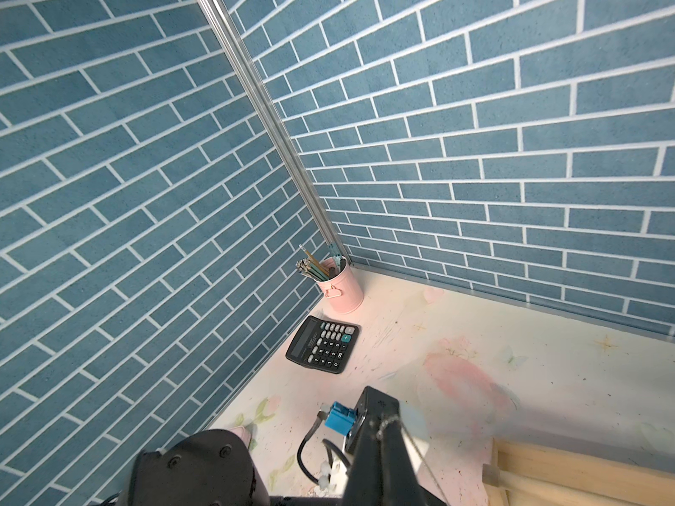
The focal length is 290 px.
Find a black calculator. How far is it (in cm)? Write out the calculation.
Pixel: (323, 340)
Edge pixels: (316, 368), (327, 320)
Size in the image = sqrt((327 - 316)**2 + (368 - 320)**2) = 49 px
Actual size ~ 11.4 cm
Depth = focal length * actual size / size in the image = 290 * 11.4 / 49 = 67.5 cm
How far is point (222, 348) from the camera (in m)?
0.714
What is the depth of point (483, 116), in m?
0.428
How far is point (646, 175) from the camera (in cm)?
36.0
